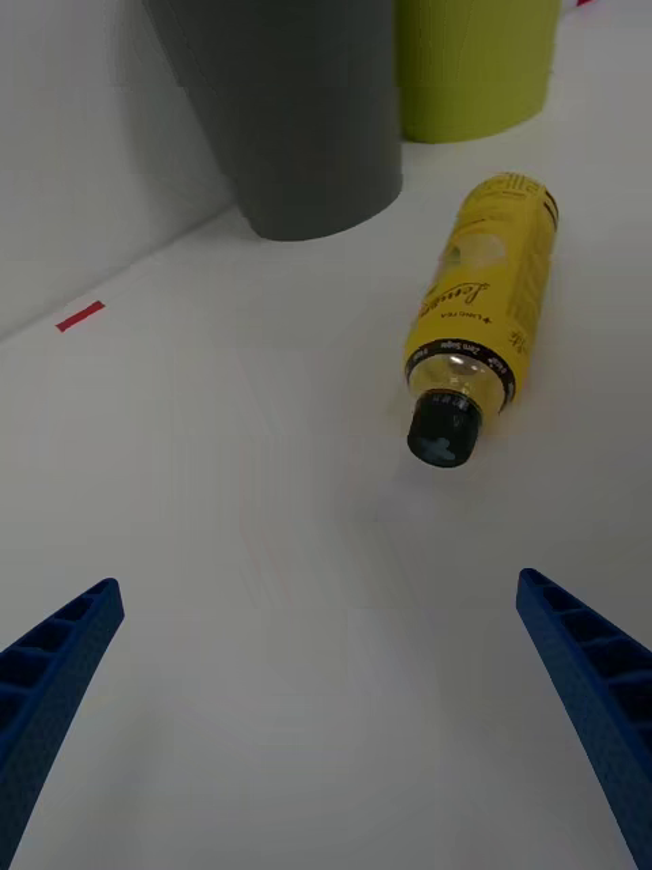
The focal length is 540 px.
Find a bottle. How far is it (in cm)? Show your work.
Position in the image: (474, 336)
Endpoints: (421, 306), (534, 334)
Size in pixels = √((534 − 421)² + (334 − 306)²) = 116 px
Real size ≈ 5.8 cm
Depth = focal length × real size / size in pixels = 540 × 5.8 / 116 = 27.0 cm
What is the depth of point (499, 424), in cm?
27.7
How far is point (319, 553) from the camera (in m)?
0.254
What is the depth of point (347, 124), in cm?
41.1
